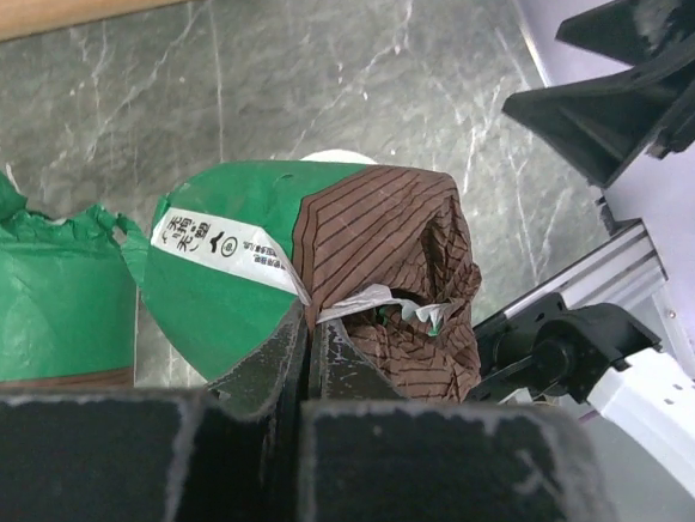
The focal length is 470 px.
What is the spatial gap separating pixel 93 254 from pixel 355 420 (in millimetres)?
319

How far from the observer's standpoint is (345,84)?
493 millimetres

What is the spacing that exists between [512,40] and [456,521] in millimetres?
673

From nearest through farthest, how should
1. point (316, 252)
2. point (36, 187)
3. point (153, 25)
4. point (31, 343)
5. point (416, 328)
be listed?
point (316, 252) < point (416, 328) < point (31, 343) < point (36, 187) < point (153, 25)

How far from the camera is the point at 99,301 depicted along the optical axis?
30.4cm

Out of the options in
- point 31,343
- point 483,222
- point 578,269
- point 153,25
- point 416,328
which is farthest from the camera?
point 578,269

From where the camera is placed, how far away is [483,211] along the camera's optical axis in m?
0.55

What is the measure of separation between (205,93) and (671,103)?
366 millimetres

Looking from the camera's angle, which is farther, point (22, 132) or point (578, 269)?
point (578, 269)

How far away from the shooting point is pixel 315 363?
0.10 metres

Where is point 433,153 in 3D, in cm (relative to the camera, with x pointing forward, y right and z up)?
(52.7, 9.7, 12.0)

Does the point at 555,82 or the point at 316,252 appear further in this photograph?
the point at 555,82

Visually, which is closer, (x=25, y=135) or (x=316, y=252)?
(x=316, y=252)

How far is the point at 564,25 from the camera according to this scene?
33.2 centimetres

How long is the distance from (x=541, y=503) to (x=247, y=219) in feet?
0.49

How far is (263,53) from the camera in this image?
46.2 centimetres

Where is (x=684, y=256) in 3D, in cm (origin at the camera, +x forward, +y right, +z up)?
(61.8, 44.2, 0.6)

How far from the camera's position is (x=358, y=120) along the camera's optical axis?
0.49 metres

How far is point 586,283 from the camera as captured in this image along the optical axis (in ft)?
1.95

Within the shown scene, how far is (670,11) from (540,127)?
113mm

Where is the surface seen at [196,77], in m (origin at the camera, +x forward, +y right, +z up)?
(0.433, -0.142, 0.173)

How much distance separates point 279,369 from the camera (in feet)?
0.29
